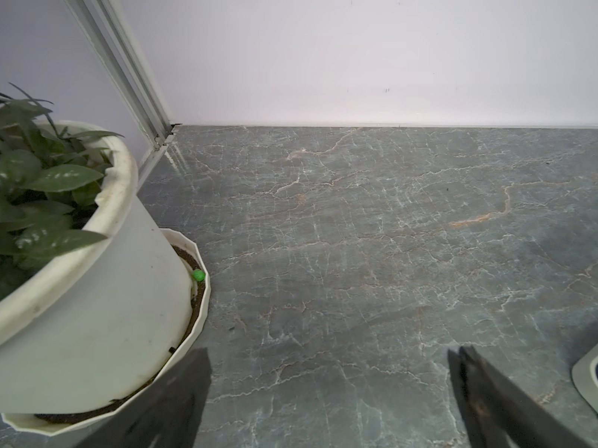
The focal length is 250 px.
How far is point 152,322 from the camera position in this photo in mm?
193

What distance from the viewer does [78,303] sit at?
139 mm

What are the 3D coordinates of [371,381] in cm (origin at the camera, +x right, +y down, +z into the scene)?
(6.0, 11.9, 20.0)

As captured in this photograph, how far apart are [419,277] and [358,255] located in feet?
0.212

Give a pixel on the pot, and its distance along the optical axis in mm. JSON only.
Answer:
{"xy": [80, 310], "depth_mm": 141}

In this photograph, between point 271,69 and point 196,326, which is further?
point 271,69

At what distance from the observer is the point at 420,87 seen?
387mm

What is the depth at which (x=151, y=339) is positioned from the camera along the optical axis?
19.6 centimetres

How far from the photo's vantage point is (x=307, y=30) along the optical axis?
1.166 ft

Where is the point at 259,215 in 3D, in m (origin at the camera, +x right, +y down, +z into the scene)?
(-0.046, -0.010, 0.315)

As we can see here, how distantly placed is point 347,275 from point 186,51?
15.25 inches

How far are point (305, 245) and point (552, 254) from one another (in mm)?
268

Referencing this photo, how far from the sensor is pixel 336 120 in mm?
441

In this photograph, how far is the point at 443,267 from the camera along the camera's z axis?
0.818 feet

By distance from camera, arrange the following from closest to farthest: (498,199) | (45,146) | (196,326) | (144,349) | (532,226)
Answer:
(45,146) → (144,349) → (196,326) → (532,226) → (498,199)

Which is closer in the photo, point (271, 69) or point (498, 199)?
point (498, 199)

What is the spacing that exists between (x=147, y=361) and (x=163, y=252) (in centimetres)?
7.6

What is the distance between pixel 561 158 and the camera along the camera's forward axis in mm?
326
